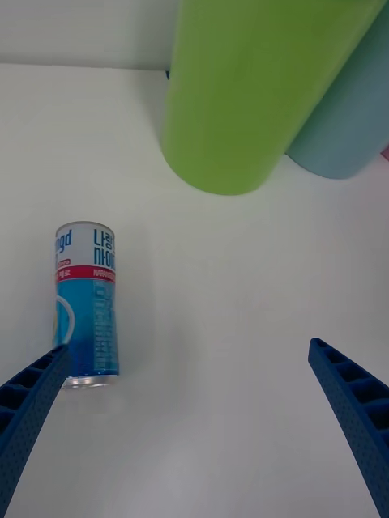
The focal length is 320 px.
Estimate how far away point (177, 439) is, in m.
0.26
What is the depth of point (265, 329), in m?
0.32
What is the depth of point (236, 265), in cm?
34.4
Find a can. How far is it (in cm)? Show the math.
Pixel: (85, 269)
Endpoints: (82, 221), (87, 384)
Size in pixels = √((87 − 82)² + (384 − 221)²) = 163 px
Physical size ≈ 13.3 cm
Depth = focal length × physical size ÷ size in pixels = 320 × 13.3 ÷ 163 = 26.1 cm
